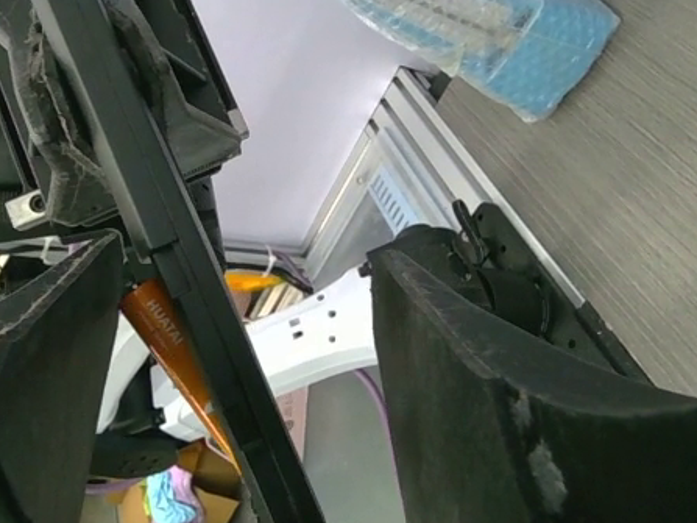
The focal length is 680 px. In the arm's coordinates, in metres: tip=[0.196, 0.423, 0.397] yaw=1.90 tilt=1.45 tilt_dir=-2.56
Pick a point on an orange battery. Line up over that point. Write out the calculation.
Orange battery: at (158, 337)
Spot straight below the gripper: right of the image
Offset right in the image ≈ 0.001 m
Offset up in the image ≈ -0.019 m
Image right, in the arm's axes = (cos(yaw), sin(yaw)) = (cos(1.90), sin(1.90)) = (-0.323, 0.946)
Image up, in the arm's axes = (-sin(yaw), cos(yaw)) = (-0.946, -0.323)
Move = offset right × image right + offset up × image up = 0.001 × (-0.323, 0.946) + (-0.019) × (-0.946, -0.323) = (0.018, 0.007) m
New position = tip + move = (0.196, 0.423) + (0.018, 0.007) = (0.214, 0.430) m
Length of the move = √(0.018² + 0.007²) = 0.019 m
Lined up before the move (within 0.02 m)? 0.019 < 0.02, so yes
